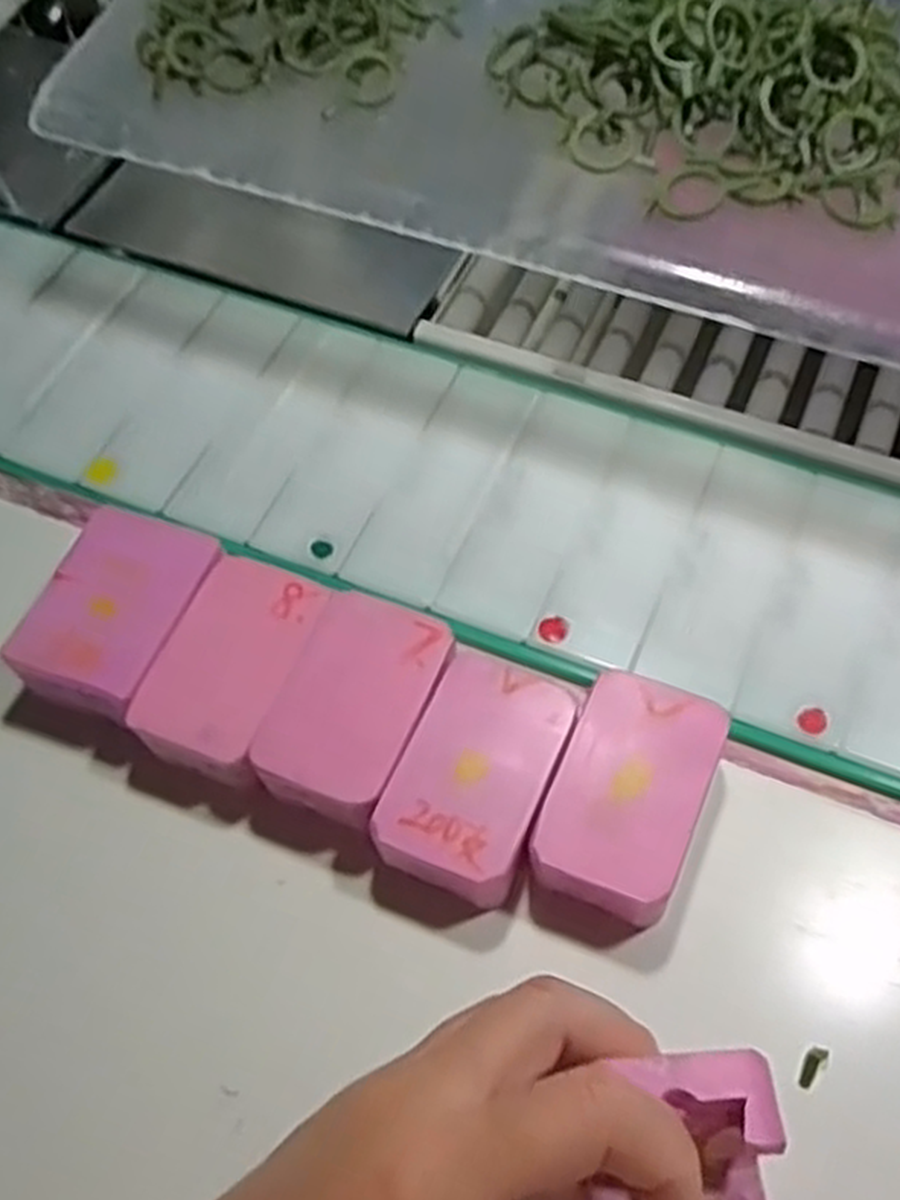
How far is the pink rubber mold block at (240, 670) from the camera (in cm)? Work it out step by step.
Opposite edges: (271, 565), (184, 768)
Real size ≈ 7.5 cm
Size in pixels = sqrt((271 - 184)^2 + (768 - 565)^2) = 221 px
Focal length ≈ 1020 px
Depth = focal length * real size / size in pixels = 1020 * 7.5 / 221 = 34.6 cm
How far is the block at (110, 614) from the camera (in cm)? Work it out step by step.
Opposite edges: (159, 520), (51, 701)
Real size ≈ 7.3 cm
Size in pixels = sqrt((159 - 51)^2 + (701 - 520)^2) = 211 px
Depth = focal length * real size / size in pixels = 1020 * 7.3 / 211 = 35.3 cm
